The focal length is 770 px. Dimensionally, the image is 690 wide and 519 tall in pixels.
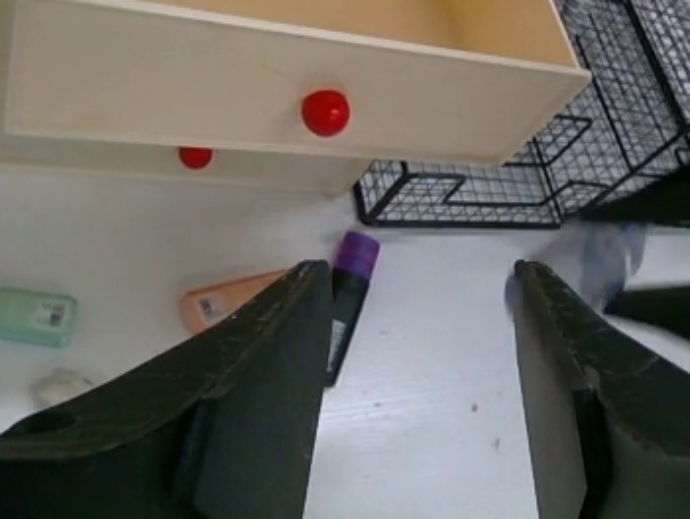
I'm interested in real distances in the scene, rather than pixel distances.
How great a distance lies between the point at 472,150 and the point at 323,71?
10.2cm

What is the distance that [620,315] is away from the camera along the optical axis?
0.906ft

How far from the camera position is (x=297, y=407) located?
4.88 inches

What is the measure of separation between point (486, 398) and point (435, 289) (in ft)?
0.268

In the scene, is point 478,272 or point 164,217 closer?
point 164,217

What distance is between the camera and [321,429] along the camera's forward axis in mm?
465

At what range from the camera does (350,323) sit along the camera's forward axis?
489 mm

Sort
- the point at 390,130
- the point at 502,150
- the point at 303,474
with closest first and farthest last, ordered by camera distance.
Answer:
1. the point at 303,474
2. the point at 390,130
3. the point at 502,150

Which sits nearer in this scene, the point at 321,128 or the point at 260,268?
the point at 321,128

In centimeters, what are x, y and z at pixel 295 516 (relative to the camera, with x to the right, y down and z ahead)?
(-0.7, 3.9, 12.4)

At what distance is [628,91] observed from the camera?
74.3 cm

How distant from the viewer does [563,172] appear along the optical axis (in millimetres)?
647

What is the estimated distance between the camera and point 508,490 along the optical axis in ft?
1.624

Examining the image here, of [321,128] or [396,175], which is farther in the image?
[396,175]

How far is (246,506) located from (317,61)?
214 mm

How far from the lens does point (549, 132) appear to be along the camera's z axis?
659 millimetres

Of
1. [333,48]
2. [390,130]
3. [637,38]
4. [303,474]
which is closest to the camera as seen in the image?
[303,474]

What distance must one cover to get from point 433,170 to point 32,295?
29.3 centimetres

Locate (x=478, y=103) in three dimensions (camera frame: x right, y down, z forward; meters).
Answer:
(0.058, -0.068, 0.326)

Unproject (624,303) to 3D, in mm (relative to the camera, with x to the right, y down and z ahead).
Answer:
(103, 17, 276)

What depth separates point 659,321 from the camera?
0.263 metres

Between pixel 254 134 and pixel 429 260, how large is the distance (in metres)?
0.258

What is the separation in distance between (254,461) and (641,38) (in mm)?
823
